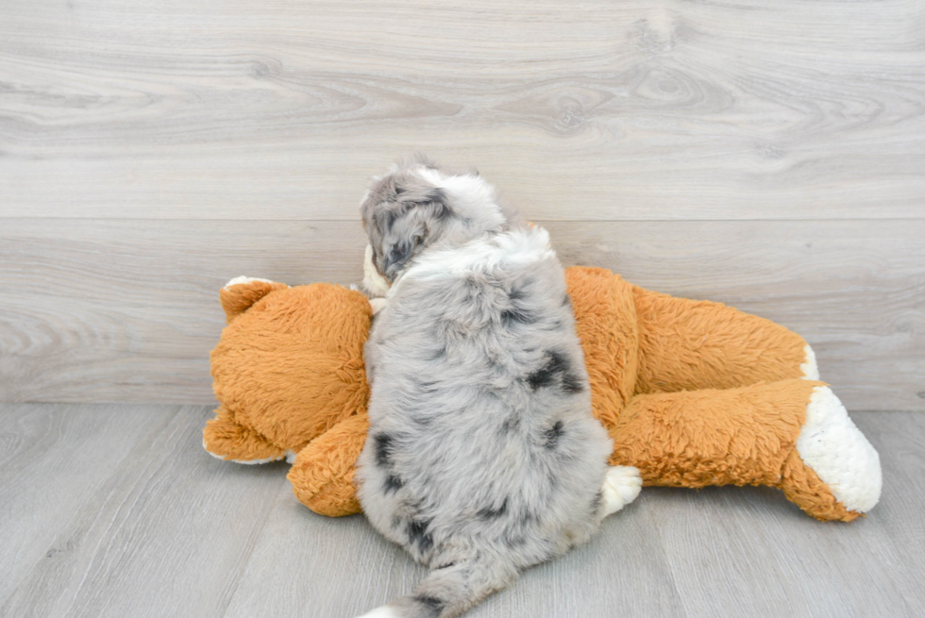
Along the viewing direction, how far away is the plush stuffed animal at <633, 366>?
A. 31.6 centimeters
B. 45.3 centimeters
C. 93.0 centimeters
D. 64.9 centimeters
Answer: D.
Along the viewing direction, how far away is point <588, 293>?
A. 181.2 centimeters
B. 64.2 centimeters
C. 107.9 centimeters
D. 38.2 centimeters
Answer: B.
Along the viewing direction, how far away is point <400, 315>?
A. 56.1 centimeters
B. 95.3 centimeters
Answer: A.
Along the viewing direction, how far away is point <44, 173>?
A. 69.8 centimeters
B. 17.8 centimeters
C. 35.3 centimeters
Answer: A.
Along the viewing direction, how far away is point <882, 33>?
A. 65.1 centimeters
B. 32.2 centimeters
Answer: A.
